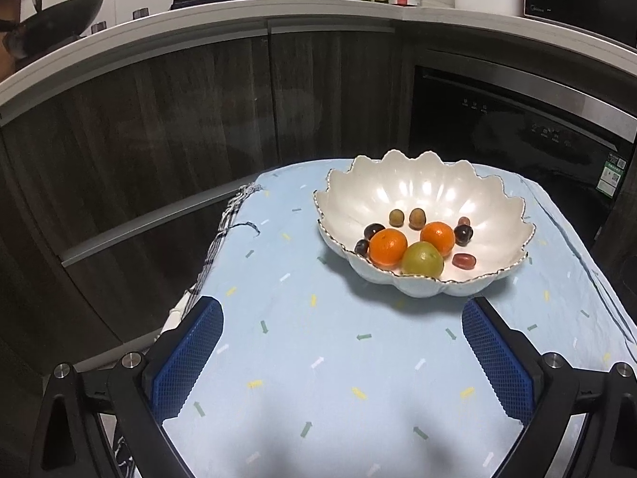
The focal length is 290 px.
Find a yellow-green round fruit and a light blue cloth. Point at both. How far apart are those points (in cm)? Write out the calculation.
Yellow-green round fruit: at (423, 260), depth ≈ 29.9 cm
Light blue cloth: at (339, 391), depth ≈ 22.5 cm
Gap in the image plane ≈ 14.0 cm
Depth gap = 29.9 - 22.5 = 7.4 cm
Total distance = sqrt(gap in the image plane^2 + depth gap^2) = sqrt(14.0^2 + 7.4^2) = 15.8 cm
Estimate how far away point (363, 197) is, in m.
0.439
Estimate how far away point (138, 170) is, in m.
0.466
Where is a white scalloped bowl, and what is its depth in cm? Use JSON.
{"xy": [360, 195], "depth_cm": 43.7}
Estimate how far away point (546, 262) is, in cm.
33.8
